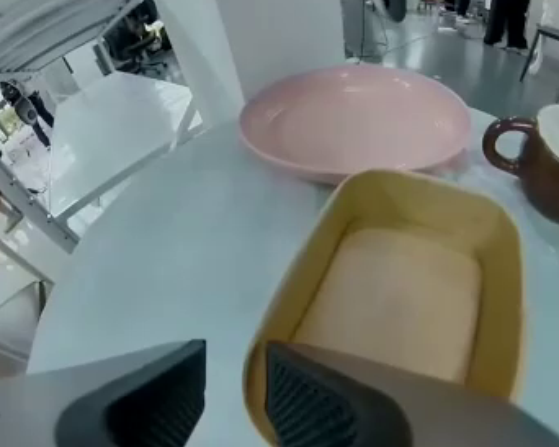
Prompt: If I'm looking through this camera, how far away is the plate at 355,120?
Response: 11.8 in

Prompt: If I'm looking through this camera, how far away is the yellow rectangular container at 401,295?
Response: 6.6 in

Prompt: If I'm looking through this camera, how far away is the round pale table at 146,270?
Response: 8.0 in

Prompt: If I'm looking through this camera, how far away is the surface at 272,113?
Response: 12.3 in

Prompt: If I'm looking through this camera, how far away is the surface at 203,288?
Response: 7.4 in

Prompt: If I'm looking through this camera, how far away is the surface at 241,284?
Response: 7.4 in

